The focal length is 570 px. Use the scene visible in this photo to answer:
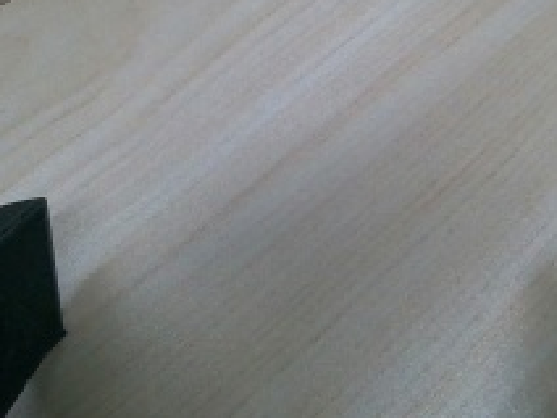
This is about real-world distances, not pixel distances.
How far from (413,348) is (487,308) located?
1.5 centimetres

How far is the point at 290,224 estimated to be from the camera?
0.11 metres

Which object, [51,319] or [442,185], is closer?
[51,319]

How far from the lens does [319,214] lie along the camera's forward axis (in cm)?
10.9

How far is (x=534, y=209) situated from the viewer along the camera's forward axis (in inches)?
4.28

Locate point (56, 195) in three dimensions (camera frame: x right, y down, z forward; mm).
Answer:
(-43, -3, 111)

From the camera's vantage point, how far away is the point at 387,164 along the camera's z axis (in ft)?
0.37

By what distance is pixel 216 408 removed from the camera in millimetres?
95

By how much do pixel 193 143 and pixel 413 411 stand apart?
0.06 m

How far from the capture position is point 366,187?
4.37 inches

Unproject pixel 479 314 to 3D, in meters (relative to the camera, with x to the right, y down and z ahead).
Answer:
(0.035, 0.018, 0.101)

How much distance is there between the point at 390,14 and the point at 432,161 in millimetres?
39

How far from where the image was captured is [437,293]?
0.336ft

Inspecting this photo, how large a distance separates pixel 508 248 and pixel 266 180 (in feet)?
0.15

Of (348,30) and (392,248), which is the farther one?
(348,30)

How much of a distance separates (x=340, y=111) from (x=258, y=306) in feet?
0.14

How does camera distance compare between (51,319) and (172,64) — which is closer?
(51,319)

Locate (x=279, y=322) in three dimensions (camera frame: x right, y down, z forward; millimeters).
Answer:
(0, 20, 101)

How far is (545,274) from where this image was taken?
0.10 m

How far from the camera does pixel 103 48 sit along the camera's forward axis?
0.411ft

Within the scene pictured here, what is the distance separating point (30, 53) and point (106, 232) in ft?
0.16
